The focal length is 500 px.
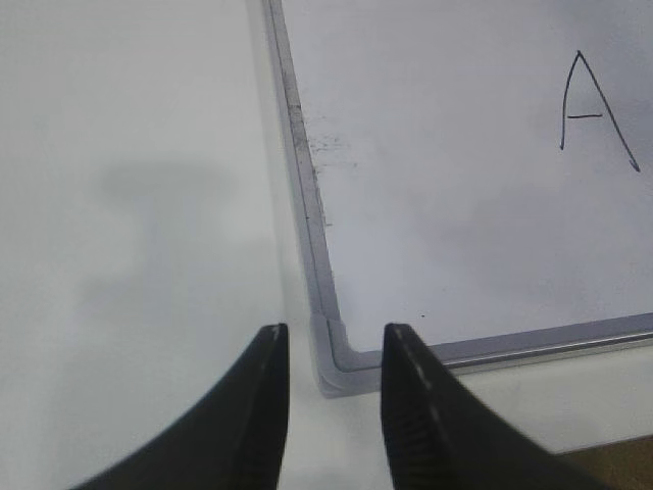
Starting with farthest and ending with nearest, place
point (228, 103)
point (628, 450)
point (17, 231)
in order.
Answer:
point (228, 103), point (17, 231), point (628, 450)

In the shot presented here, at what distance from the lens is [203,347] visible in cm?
30.4

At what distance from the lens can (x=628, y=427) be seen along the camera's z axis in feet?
0.940

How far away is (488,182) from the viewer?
362mm

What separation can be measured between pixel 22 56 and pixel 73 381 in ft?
0.973

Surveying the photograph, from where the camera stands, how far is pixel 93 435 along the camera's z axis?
278 millimetres

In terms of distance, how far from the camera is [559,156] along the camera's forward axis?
0.375 m

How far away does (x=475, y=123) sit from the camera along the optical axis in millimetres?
391

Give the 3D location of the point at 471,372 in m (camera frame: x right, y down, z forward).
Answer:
(0.086, 0.085, 0.298)

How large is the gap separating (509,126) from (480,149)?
3.5 centimetres

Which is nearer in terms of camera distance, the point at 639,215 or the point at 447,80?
the point at 639,215

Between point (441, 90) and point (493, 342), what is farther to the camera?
point (441, 90)

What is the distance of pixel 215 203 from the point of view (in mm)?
358

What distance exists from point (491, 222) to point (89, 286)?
0.269 metres

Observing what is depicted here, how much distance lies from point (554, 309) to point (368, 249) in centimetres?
12.0

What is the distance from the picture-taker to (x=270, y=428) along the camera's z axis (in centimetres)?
9.0

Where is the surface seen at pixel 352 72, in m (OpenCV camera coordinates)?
(0.021, -0.129, 0.419)

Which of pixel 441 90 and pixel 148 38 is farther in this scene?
pixel 148 38

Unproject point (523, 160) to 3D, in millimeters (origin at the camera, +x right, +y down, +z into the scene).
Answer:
(146, -50, 373)

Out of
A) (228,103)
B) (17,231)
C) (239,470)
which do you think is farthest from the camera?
(228,103)

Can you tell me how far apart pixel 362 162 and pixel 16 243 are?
9.58 inches

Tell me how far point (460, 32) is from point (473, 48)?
0.023 metres

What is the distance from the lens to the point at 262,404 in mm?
83
